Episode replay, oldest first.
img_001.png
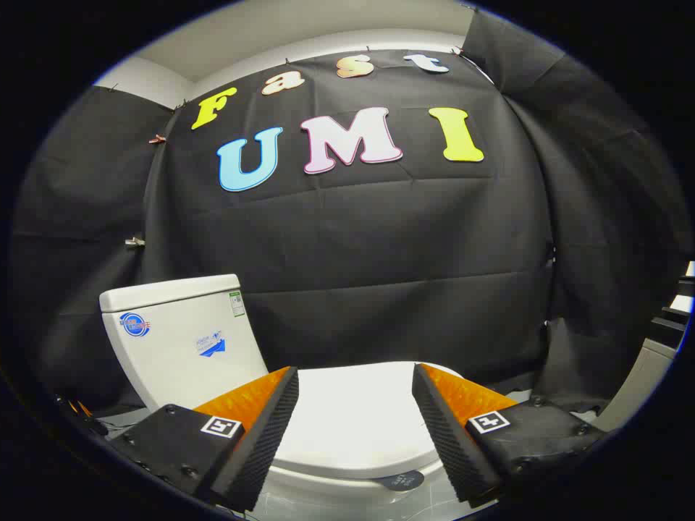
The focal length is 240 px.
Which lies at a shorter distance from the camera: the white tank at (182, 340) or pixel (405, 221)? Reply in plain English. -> That would be the white tank at (182, 340).
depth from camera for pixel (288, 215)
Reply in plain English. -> Depth: 0.843 metres.
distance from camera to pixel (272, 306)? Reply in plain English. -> About 0.853 metres from the camera.
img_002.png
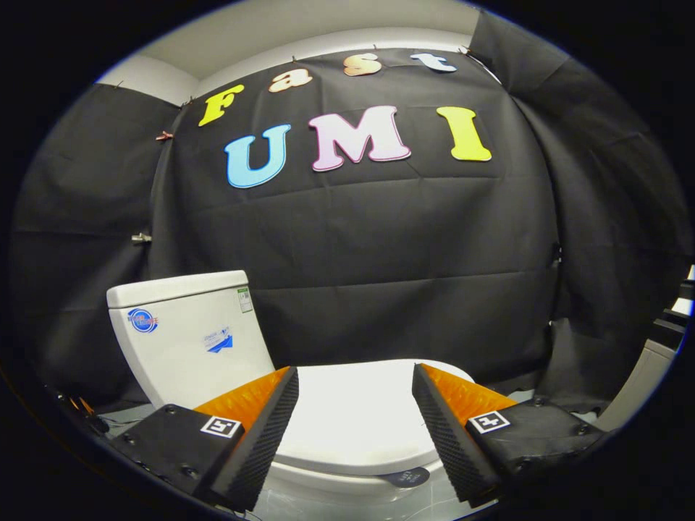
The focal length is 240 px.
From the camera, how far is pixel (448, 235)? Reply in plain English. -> 0.745 metres or so.
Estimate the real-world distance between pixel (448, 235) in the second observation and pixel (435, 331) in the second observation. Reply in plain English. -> Straight line: 0.381 metres.
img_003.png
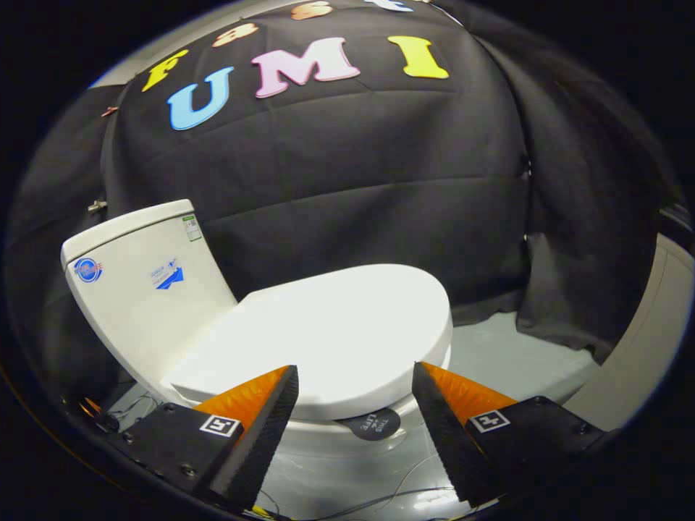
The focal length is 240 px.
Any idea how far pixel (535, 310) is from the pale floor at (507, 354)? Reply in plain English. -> My estimate is 0.255 metres.
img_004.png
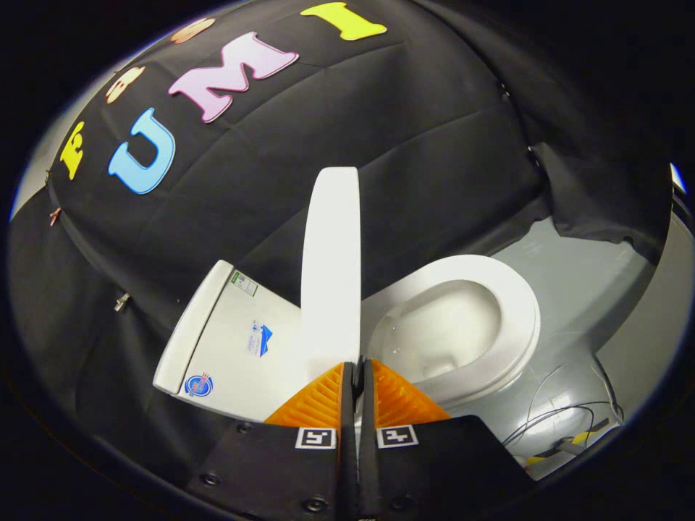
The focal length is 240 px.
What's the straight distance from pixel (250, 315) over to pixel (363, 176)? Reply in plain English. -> I'd say 0.540 metres.
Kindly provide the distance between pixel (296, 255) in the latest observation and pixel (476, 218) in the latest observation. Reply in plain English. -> Estimated: 0.687 metres.
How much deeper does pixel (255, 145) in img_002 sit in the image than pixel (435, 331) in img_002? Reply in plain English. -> Pixel (255, 145) in img_002 sits 0.139 metres further back.
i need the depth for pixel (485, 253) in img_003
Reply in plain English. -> About 0.772 metres from the camera.
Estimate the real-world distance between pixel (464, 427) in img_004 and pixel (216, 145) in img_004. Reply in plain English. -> I get 0.823 metres.
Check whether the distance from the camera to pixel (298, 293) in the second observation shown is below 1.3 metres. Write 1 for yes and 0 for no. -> 1
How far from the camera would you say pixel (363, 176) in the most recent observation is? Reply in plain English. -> Maybe 0.678 metres.
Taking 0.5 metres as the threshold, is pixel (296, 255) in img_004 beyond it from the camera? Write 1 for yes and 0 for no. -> 1
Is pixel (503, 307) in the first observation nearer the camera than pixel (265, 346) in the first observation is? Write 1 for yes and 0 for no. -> 1
